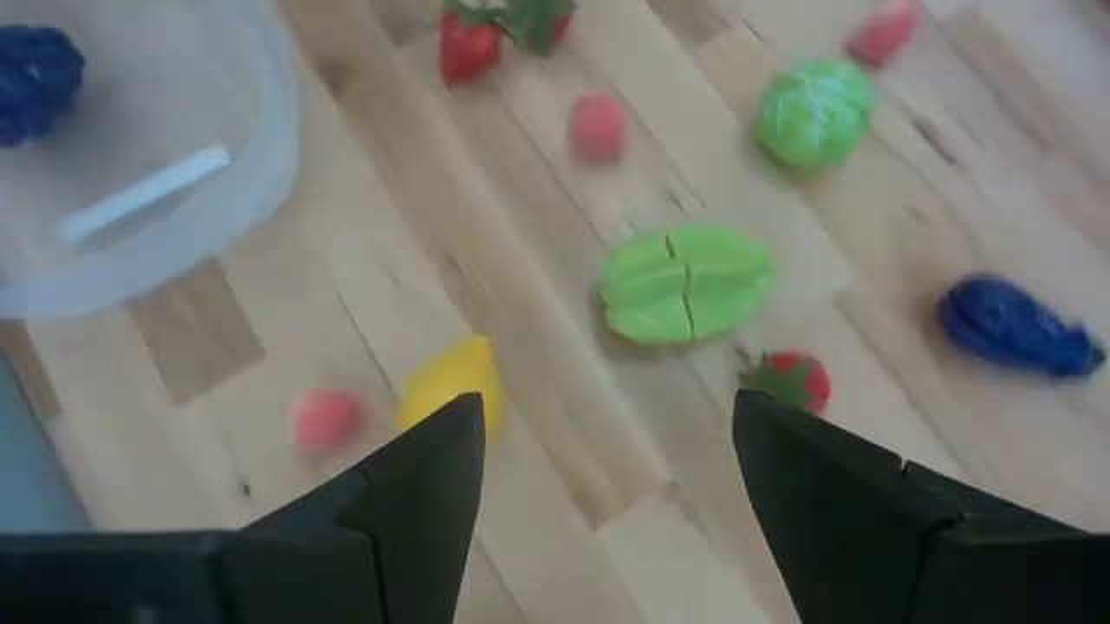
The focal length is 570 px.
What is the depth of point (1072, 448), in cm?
25.7
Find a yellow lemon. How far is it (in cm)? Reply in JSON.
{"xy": [460, 373], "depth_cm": 22.6}
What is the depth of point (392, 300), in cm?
26.9
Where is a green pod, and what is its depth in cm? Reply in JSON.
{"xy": [687, 276], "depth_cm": 23.4}
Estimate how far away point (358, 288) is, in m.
0.27
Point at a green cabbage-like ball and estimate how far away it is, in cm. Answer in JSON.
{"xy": [819, 97], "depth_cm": 25.1}
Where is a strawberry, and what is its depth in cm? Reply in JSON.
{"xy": [788, 375], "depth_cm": 23.2}
